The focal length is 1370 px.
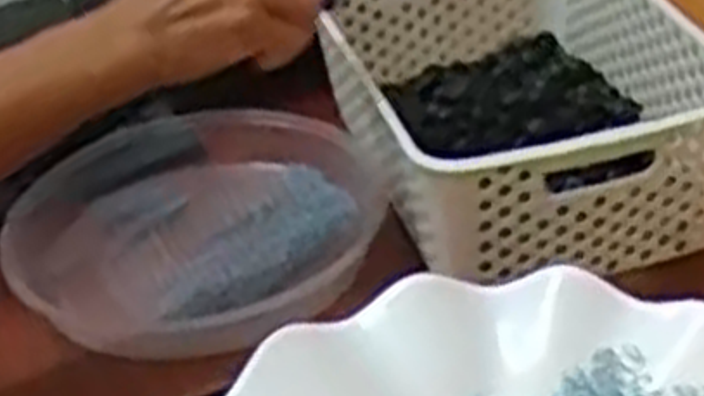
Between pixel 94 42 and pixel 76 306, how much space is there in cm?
17.2

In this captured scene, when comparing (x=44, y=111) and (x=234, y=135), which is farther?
(x=234, y=135)

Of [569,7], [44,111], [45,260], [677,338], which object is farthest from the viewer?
[569,7]

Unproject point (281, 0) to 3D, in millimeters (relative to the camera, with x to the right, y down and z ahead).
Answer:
(-39, -108, 759)

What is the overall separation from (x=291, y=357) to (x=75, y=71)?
1.183 feet

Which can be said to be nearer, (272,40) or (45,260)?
(272,40)

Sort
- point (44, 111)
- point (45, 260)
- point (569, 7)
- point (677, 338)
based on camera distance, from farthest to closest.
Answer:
point (569, 7), point (45, 260), point (44, 111), point (677, 338)

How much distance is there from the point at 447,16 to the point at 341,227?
23.1 centimetres

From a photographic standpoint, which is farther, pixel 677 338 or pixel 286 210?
pixel 286 210

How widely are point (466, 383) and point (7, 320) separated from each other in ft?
1.479

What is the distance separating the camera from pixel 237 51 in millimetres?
769

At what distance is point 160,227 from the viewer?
0.924 metres

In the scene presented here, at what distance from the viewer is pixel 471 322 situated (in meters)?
0.441

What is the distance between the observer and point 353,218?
34.37 inches

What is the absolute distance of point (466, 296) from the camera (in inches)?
17.63

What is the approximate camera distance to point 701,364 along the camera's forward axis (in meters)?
0.405

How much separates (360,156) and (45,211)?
0.711 feet

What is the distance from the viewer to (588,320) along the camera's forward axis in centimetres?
42.8

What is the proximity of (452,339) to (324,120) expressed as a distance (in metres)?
0.569

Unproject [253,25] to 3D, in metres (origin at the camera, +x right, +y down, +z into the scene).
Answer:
(-0.054, -0.094, 0.755)

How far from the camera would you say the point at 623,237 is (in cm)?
79.7

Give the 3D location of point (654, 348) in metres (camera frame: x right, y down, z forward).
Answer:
(0.093, 0.046, 0.417)

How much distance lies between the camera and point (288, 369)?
1.399ft
